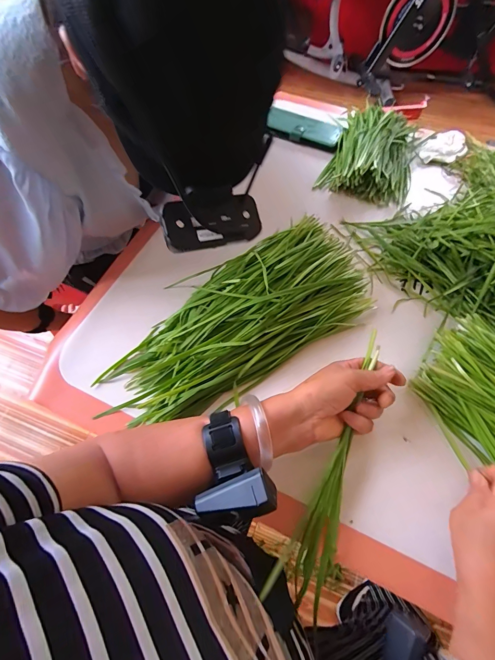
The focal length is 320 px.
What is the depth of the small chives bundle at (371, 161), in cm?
59.7
